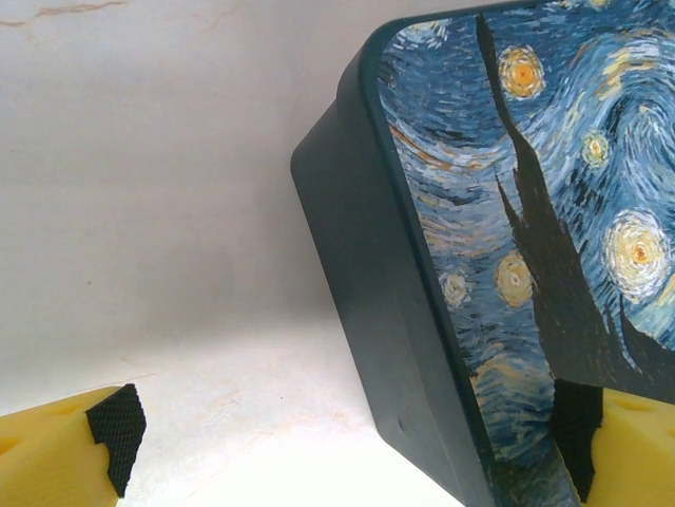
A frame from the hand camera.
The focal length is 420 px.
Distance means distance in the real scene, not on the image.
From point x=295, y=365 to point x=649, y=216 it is 0.115 m.
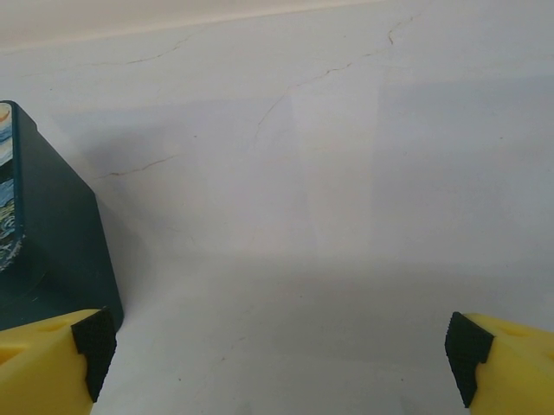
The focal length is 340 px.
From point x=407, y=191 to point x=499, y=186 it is 0.048 m.
